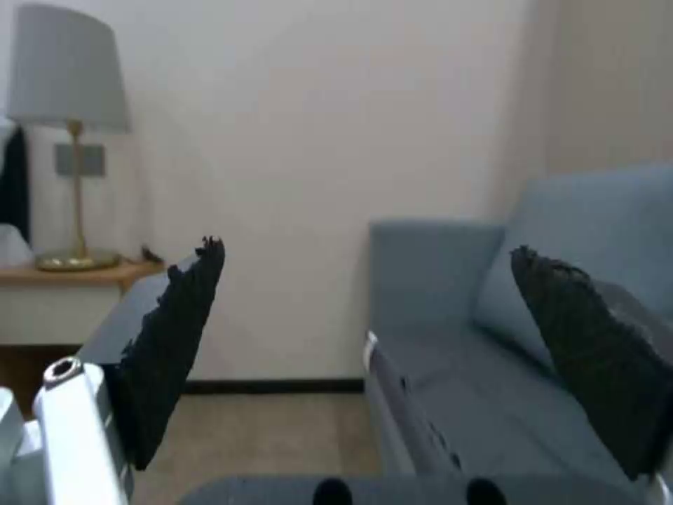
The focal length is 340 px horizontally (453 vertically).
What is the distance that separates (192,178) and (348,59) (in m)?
0.723

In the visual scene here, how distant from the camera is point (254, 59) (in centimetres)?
134.1

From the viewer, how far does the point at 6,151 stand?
4.056 feet

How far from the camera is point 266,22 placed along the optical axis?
132.8 centimetres

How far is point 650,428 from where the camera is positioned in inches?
2.83

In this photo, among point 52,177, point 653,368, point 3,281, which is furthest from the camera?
point 52,177

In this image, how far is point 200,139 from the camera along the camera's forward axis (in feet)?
4.453

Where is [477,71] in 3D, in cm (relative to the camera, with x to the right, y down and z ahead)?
(58.8, -57.2, 141.7)

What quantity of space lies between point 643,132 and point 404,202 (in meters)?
0.788

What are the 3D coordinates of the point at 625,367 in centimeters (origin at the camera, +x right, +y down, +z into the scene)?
(6.5, 1.9, 7.6)

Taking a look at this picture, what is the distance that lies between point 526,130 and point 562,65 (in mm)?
223

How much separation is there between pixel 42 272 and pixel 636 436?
1.378 metres

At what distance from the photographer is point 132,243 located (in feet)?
4.485

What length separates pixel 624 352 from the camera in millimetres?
76

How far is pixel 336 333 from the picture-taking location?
1475 millimetres

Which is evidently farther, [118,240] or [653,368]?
[118,240]

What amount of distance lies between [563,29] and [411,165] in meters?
0.734

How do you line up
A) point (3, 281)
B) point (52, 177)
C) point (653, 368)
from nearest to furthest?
point (653, 368), point (3, 281), point (52, 177)

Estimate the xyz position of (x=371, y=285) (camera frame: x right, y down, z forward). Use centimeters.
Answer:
(13.5, 9.1, 131.9)

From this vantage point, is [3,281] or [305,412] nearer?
[3,281]

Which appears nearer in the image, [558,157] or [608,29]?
[608,29]

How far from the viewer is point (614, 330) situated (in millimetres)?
78

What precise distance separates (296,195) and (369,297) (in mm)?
431
